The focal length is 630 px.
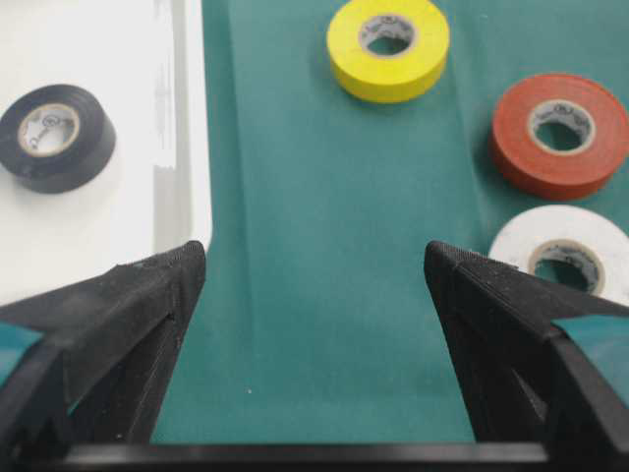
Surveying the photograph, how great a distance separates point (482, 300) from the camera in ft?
0.40

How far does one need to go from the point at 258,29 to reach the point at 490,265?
1.070 ft

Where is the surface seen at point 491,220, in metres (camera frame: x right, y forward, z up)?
(0.103, 0.346, 0.006)

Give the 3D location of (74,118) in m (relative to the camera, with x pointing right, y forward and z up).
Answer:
(-0.139, 0.374, 0.068)

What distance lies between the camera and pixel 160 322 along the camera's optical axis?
0.461ft

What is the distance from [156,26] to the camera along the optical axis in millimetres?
428

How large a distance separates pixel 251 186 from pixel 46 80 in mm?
166

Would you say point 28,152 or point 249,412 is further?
point 28,152

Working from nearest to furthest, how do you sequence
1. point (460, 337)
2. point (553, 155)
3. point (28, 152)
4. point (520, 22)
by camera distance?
point (460, 337), point (553, 155), point (28, 152), point (520, 22)

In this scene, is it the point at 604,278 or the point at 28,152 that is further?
the point at 28,152

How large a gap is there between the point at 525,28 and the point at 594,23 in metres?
0.04

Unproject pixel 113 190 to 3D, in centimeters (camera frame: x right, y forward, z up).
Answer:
(-11.5, 37.5, 2.5)

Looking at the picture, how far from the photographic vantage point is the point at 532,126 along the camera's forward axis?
13.81 inches

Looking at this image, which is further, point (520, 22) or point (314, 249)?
point (520, 22)

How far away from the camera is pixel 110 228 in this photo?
0.36m

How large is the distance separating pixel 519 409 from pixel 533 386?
0.03m

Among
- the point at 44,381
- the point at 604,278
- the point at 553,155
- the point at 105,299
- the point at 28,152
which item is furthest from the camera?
the point at 28,152

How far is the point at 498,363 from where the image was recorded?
0.13 m

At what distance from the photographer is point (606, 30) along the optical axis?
0.39 metres

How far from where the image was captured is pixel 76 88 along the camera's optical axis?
38.1 cm

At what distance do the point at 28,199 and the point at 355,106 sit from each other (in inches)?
8.11

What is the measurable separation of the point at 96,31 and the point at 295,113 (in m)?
0.16

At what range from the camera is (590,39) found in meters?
0.39
